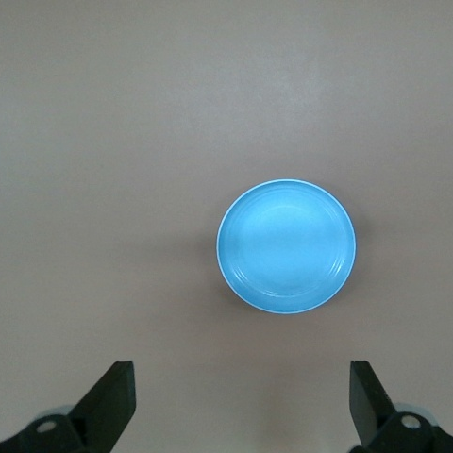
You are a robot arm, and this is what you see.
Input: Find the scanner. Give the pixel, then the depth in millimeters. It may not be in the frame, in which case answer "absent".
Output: absent
Input: Where in the image can you see the blue plate? It may not be in the frame, in which case answer "absent".
Output: 286,247
